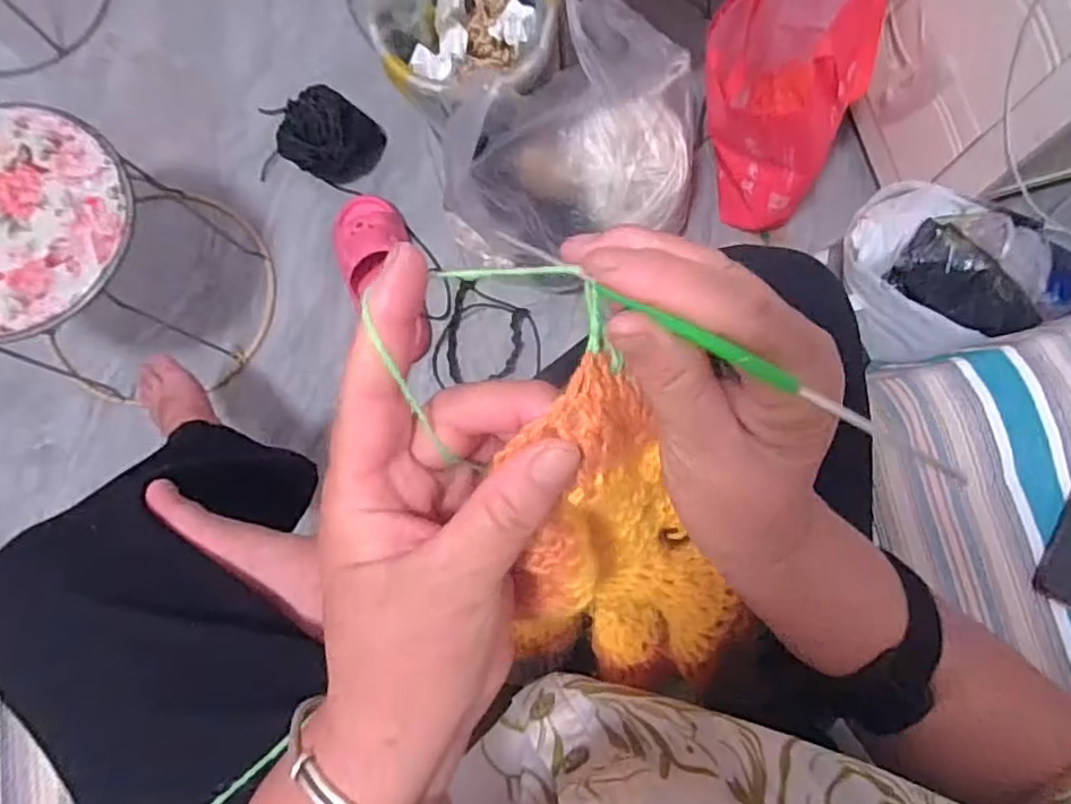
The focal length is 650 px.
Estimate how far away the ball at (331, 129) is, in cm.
108.2
